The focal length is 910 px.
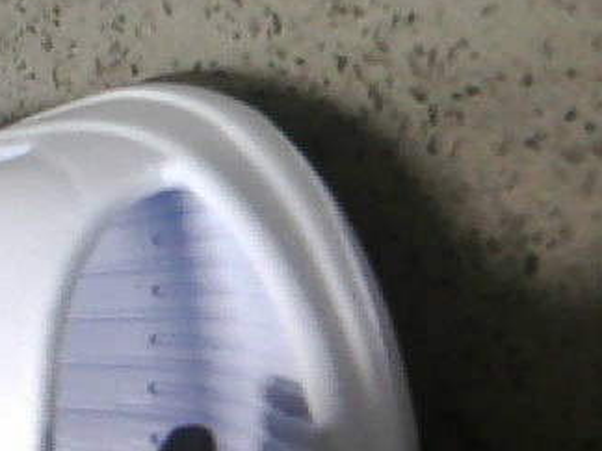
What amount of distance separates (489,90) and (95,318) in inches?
2.75

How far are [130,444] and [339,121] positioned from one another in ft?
0.191

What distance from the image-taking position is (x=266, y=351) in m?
0.121

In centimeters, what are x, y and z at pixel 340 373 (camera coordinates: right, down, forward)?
(0.4, 1.7, 10.1)

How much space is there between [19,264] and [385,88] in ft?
0.186

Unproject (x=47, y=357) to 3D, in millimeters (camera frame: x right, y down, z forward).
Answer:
(-33, 17, 119)

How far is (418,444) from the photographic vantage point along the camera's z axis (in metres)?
0.104

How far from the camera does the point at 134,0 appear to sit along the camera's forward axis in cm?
17.1

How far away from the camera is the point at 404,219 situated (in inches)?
5.08

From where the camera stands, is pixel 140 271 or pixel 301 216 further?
pixel 140 271

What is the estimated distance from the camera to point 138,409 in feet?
0.457

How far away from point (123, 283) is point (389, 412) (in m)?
0.055

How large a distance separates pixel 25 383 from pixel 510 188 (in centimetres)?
6.8

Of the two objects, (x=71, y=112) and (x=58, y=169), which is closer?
(x=58, y=169)

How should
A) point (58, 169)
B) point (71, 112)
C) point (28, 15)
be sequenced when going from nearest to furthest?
point (58, 169), point (71, 112), point (28, 15)

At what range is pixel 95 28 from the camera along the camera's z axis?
0.592 ft

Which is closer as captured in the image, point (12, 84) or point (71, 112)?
point (71, 112)

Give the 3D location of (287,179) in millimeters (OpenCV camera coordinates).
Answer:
(-2, -6, 117)

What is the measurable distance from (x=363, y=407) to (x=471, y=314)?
2.8 centimetres

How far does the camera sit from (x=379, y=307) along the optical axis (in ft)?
0.353

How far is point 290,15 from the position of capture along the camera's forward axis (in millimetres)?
143

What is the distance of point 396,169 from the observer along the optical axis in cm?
13.0

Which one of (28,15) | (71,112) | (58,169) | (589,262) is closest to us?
(589,262)
